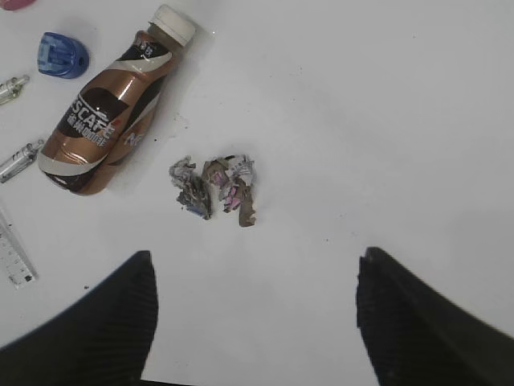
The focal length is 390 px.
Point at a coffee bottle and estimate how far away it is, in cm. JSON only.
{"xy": [112, 121], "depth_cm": 30.2}
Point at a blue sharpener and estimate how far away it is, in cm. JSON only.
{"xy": [62, 54], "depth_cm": 34.3}
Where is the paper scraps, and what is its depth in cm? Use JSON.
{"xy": [232, 193], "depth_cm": 32.7}
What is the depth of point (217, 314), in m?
0.361
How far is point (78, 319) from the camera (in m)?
0.081
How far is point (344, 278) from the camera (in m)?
0.338
